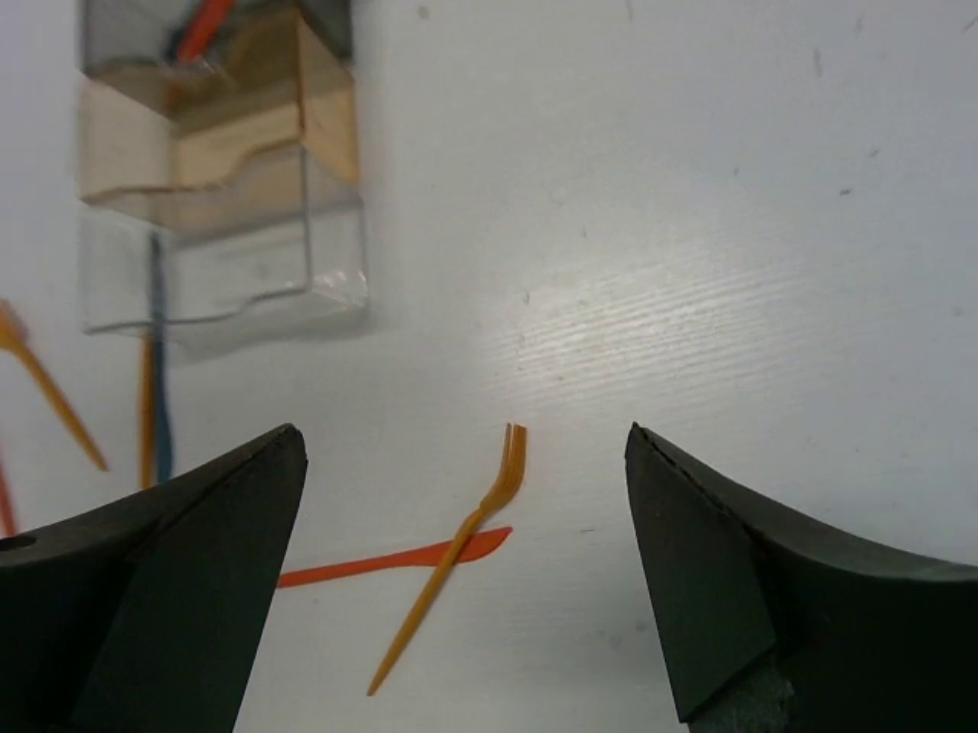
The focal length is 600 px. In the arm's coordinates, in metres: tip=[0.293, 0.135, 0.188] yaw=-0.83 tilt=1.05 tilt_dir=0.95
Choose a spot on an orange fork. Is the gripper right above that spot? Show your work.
Orange fork: pixel (451, 553)
Where the gripper would land: (590, 446)
Error right in the picture ≈ -0.076 m
Error up in the picture ≈ -0.058 m
Picture right, in the arm's axes = (cos(yaw), sin(yaw)) = (cos(-0.83), sin(-0.83)) = (0.675, -0.738)
Picture up, in the arm's axes = (-sin(yaw), cos(yaw)) = (0.738, 0.675)
Move = error right × picture right + error up × picture up = -0.076 × (0.675, -0.738) + (-0.058) × (0.738, 0.675) = (-0.094, 0.017) m
Goal = tip + move = (0.293, 0.135) + (-0.094, 0.017) = (0.199, 0.152) m
Distance to move = √((-0.094)² + 0.017²) = 0.096 m
Lined up (within 0.02 m)? 0.096 ≥ 0.02, so no
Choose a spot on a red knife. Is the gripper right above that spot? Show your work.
Red knife: pixel (384, 564)
Where the gripper would land: (590, 446)
Error right in the picture ≈ -0.119 m
Error up in the picture ≈ -0.067 m
Picture right, in the arm's axes = (cos(yaw), sin(yaw)) = (cos(-0.83), sin(-0.83)) = (0.675, -0.738)
Picture up, in the arm's axes = (-sin(yaw), cos(yaw)) = (0.738, 0.675)
Move = error right × picture right + error up × picture up = -0.119 × (0.675, -0.738) + (-0.067) × (0.738, 0.675) = (-0.130, 0.043) m
Goal = tip + move = (0.293, 0.135) + (-0.130, 0.043) = (0.163, 0.178) m
Distance to move = √((-0.130)² + 0.043²) = 0.137 m
Lined up (within 0.02 m)? 0.137 ≥ 0.02, so no
